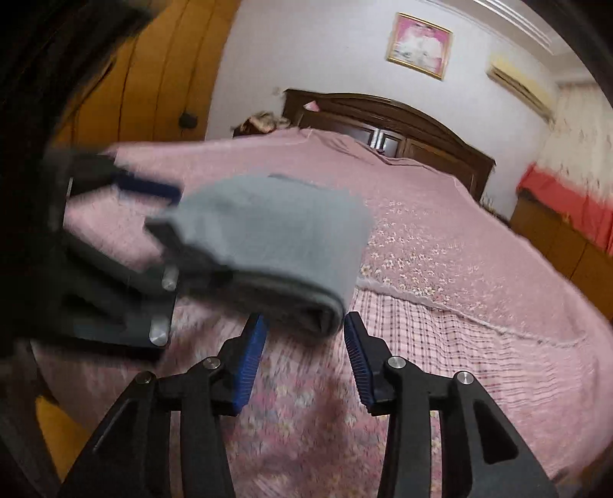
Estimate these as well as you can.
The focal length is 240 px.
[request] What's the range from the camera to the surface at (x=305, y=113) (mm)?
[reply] 1859 mm
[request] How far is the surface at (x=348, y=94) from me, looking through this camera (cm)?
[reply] 170.2 cm
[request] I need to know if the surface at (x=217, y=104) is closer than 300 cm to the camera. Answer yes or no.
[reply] yes
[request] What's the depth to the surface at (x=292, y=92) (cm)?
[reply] 178.7 cm
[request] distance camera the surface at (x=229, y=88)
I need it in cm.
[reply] 186.7 cm
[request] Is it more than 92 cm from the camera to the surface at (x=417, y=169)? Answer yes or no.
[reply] yes
